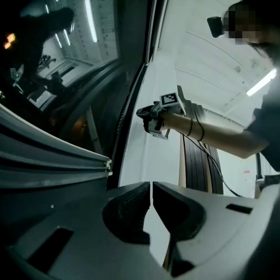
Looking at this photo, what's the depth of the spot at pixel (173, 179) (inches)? 12.4in
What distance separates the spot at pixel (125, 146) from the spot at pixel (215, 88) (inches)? 91.4in
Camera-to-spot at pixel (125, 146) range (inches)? 13.8in
